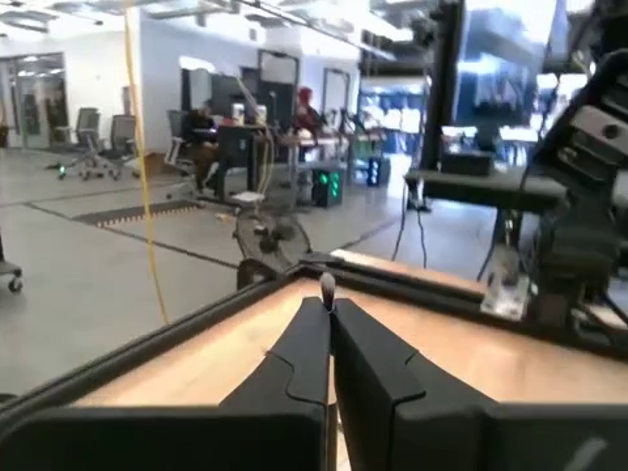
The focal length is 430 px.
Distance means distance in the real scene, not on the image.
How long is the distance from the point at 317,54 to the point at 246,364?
213.37 inches

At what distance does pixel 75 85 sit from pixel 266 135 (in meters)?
2.664

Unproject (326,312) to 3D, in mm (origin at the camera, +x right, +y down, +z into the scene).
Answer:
(3, 17, 96)

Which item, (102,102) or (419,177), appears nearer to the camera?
(419,177)

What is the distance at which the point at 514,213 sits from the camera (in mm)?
940

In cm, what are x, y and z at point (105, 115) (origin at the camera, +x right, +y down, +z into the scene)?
(-277.6, -159.0, 543.9)

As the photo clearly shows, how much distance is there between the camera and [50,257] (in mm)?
2940

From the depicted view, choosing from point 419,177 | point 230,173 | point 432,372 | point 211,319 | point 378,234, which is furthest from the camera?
point 230,173

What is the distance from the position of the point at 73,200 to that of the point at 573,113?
5.188 meters

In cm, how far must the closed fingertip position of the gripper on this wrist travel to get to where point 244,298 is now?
50.5

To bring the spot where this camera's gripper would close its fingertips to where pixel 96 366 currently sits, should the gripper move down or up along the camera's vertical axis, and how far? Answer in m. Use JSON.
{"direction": "down", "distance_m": 0.112}

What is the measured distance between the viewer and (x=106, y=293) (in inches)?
95.95

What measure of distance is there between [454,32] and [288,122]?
13.754ft

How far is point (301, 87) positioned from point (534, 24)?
4.233 meters

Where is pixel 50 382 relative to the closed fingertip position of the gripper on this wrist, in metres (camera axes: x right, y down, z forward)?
(-0.250, 0.118, 0.267)

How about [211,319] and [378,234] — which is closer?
[211,319]

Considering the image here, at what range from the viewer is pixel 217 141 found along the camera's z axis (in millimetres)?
4680

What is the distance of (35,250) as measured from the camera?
3067mm

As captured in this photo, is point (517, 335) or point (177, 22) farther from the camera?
point (177, 22)

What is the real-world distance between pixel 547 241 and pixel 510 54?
742 mm

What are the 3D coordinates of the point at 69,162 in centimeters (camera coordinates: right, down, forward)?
(-322.4, -95.9, 536.4)

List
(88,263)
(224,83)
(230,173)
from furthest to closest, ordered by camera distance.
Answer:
(230,173), (224,83), (88,263)

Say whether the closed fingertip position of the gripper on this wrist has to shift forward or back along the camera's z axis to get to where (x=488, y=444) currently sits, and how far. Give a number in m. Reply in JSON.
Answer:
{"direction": "back", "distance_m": 0.072}

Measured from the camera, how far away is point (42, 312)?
2.165 metres

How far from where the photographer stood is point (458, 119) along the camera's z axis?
1017mm

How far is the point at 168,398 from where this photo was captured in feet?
1.296

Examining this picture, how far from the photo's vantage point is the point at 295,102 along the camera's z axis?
499.4cm
